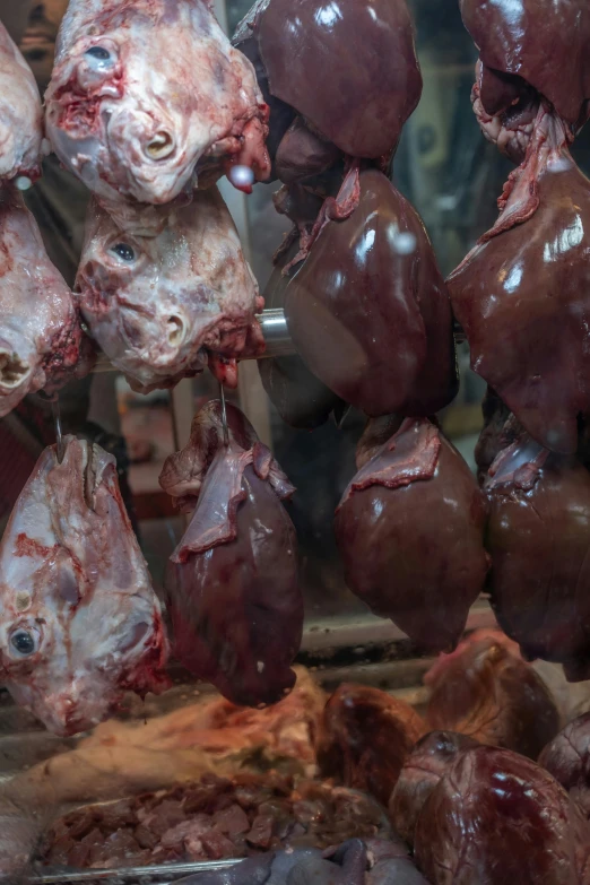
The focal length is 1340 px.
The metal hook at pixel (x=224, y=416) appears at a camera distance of 4.8 ft.
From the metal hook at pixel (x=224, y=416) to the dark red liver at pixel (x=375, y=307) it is 0.7 ft.
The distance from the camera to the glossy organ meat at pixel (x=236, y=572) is 4.6 ft.
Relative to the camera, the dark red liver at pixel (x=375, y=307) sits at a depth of 4.4 ft.
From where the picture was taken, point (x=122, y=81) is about 4.0 ft away.
